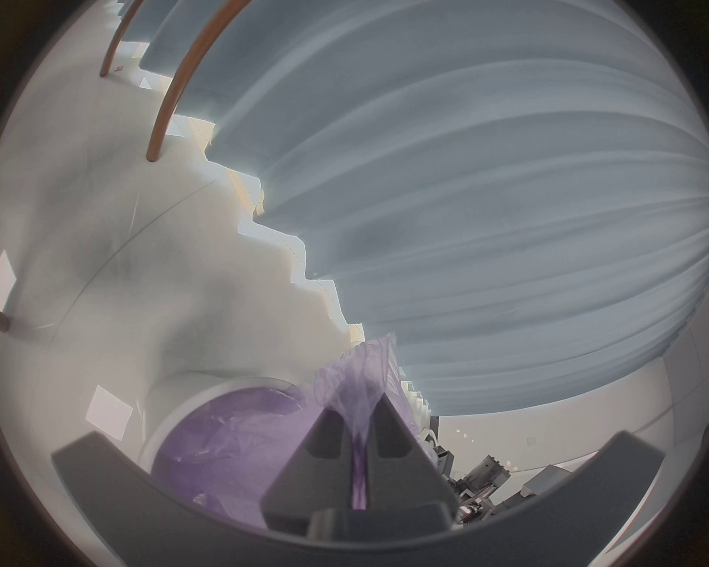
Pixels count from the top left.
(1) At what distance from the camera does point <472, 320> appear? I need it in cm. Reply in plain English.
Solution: The range from the camera to point <472, 320> is 54.6 centimeters.
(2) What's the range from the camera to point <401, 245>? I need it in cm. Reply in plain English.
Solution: Point <401, 245> sits 40.5 centimeters from the camera.
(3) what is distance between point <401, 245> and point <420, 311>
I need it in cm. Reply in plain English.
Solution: A string stretched from point <401, 245> to point <420, 311> would measure 22.8 centimeters.
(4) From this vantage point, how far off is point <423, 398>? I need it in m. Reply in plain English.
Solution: Point <423, 398> is at a depth of 1.196 meters.
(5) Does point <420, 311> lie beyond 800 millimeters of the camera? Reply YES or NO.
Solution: NO
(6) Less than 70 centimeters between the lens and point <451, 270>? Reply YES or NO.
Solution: YES
